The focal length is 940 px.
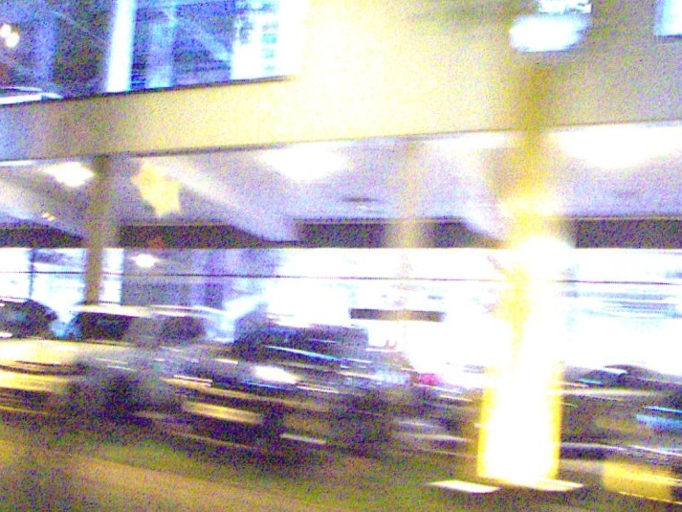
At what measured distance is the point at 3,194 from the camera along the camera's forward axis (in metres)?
22.9

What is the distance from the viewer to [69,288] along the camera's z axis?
4.09 meters

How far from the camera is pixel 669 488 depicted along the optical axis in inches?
301

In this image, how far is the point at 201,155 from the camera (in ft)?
54.2

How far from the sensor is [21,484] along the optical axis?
13.1 ft

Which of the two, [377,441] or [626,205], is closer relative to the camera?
[377,441]

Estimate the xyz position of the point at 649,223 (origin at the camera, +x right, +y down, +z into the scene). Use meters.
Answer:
(6.85, -0.62, 22.04)

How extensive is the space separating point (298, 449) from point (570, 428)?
5990 mm

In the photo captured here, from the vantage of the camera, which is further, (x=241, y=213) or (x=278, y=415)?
(x=241, y=213)

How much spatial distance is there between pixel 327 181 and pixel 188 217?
674 cm

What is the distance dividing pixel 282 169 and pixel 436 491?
1013cm

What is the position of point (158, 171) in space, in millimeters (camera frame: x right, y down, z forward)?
(-3582, -1567, 18495)

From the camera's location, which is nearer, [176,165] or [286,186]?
[176,165]

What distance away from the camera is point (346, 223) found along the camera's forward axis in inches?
989

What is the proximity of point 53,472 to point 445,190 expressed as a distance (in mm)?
14749

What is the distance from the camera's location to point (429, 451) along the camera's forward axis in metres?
13.7

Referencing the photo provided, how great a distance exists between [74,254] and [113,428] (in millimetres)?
7131

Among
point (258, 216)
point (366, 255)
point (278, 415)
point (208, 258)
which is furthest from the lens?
point (208, 258)

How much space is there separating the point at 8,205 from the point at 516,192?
16833mm

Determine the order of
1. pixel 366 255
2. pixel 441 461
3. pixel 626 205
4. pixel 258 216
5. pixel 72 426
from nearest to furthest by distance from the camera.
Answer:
pixel 72 426
pixel 441 461
pixel 626 205
pixel 258 216
pixel 366 255

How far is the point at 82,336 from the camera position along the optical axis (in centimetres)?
413

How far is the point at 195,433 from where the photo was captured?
9.92m

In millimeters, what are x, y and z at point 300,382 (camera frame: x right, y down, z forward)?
(-434, 1292, 9939)
